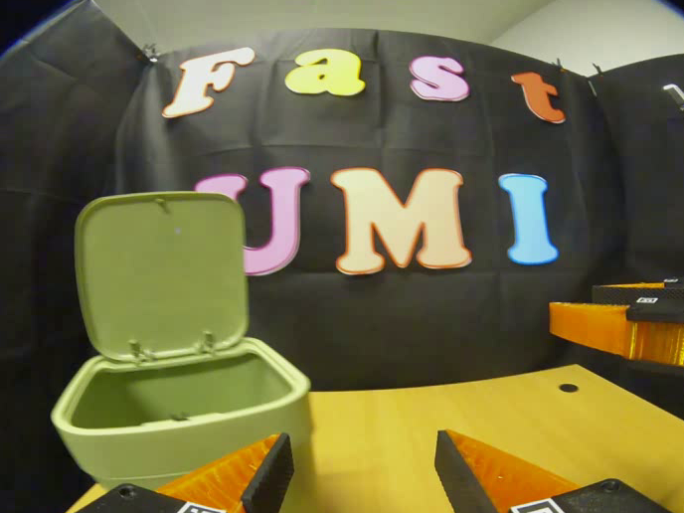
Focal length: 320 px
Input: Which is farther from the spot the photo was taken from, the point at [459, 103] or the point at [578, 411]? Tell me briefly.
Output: Farther: the point at [459, 103]
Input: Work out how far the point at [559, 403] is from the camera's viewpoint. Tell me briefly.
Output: About 479 mm from the camera.
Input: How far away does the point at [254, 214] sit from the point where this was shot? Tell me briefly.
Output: Maybe 767 mm.
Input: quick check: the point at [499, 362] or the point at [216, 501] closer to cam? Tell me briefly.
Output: The point at [216, 501] is in front.
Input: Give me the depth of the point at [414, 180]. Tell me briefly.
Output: Maybe 760 mm.
